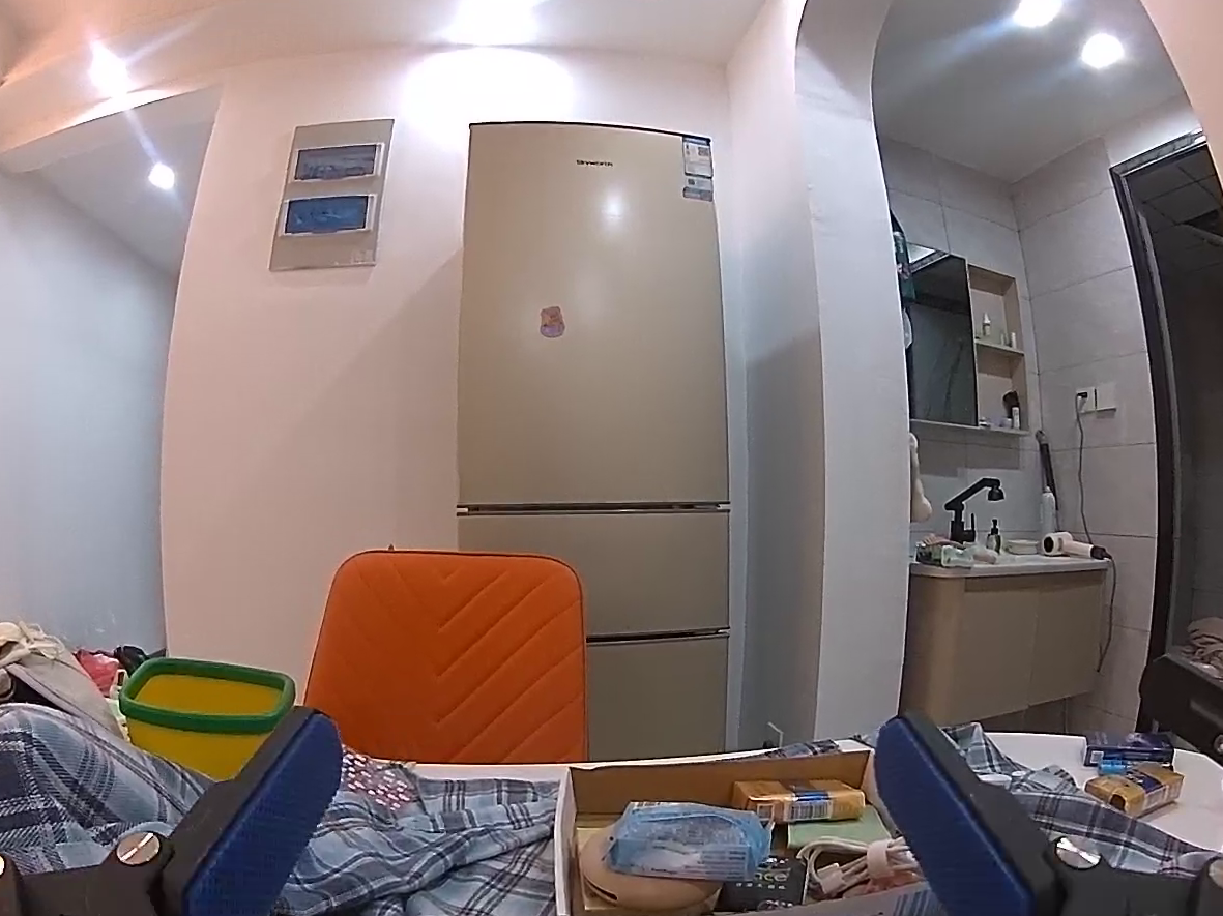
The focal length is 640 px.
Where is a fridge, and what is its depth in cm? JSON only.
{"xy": [591, 353], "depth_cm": 118.0}
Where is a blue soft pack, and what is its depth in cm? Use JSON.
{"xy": [660, 839], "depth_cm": 29.6}
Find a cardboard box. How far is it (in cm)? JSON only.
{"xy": [603, 788], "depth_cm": 44.0}
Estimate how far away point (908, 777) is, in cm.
9.4
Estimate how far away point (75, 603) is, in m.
2.325
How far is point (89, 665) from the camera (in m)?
2.050
